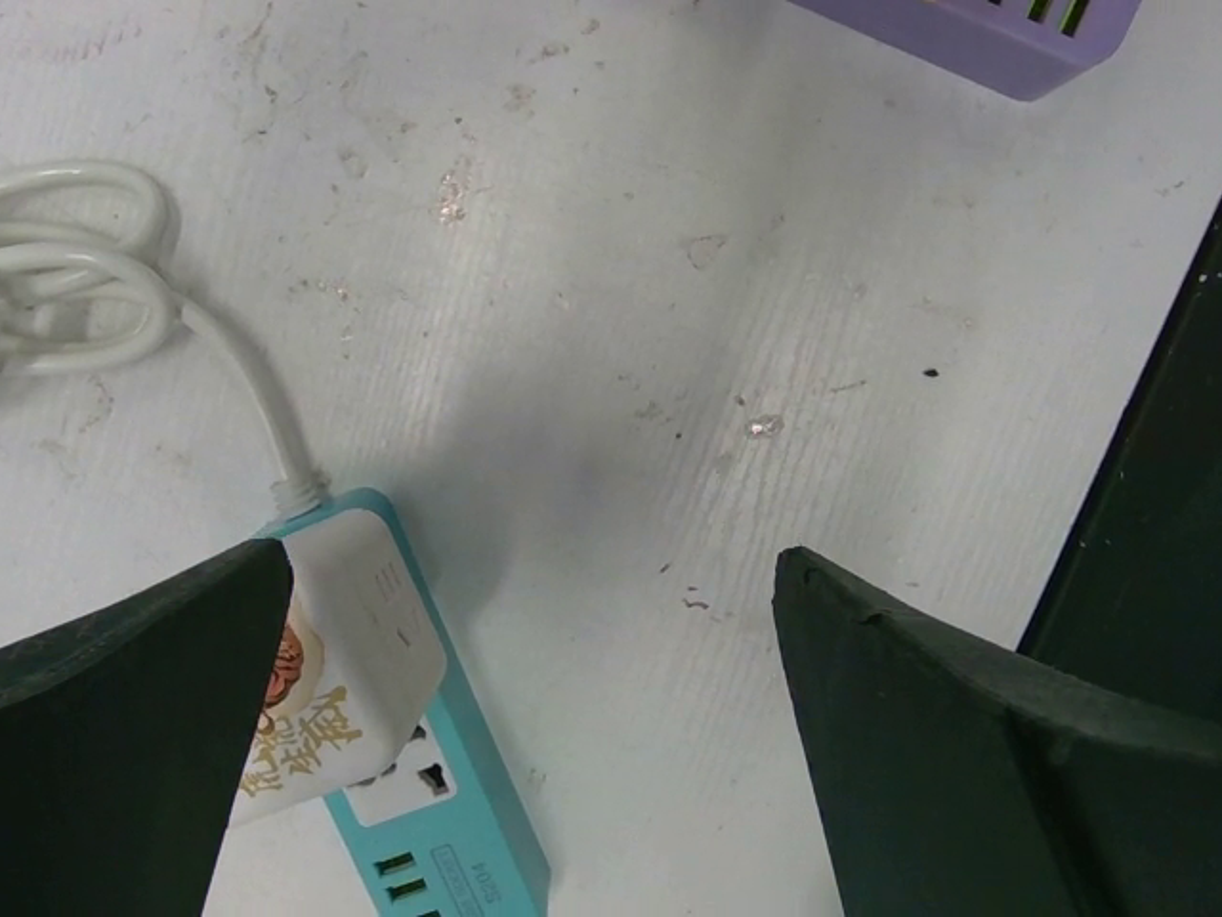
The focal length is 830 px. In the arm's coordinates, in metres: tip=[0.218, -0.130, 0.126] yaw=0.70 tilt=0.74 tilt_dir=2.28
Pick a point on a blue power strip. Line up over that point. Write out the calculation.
Blue power strip: at (451, 860)
Spot straight below the gripper: (548, 465)
Error right in the picture ≈ -0.029 m
Error up in the picture ≈ -0.122 m
Picture right, in the arm's axes = (cos(yaw), sin(yaw)) = (cos(0.70), sin(0.70)) = (0.765, 0.644)
Picture up, in the arm's axes = (-sin(yaw), cos(yaw)) = (-0.644, 0.765)
Move = error right × picture right + error up × picture up = -0.029 × (0.765, 0.644) + (-0.122) × (-0.644, 0.765) = (0.056, -0.112) m
Target = tip + move = (0.218, -0.130) + (0.056, -0.112) = (0.274, -0.242) m
Distance to move = √(0.056² + (-0.112)²) = 0.125 m
Lined up to begin with (within 0.02 m)? 0.125 ≥ 0.02, so no
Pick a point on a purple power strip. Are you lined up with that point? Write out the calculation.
Purple power strip: at (1018, 46)
Spot straight below the gripper: (548, 465)
Error right in the picture ≈ 0.125 m
Error up in the picture ≈ 0.119 m
Picture right, in the arm's axes = (cos(yaw), sin(yaw)) = (cos(0.70), sin(0.70)) = (0.765, 0.644)
Picture up, in the arm's axes = (-sin(yaw), cos(yaw)) = (-0.644, 0.765)
Move = error right × picture right + error up × picture up = 0.125 × (0.765, 0.644) + 0.119 × (-0.644, 0.765) = (0.019, 0.172) m
Target = tip + move = (0.218, -0.130) + (0.019, 0.172) = (0.237, 0.042) m
Distance to move = √(0.019² + 0.172²) = 0.173 m
Lined up (within 0.02 m)? 0.173 ≥ 0.02, so no
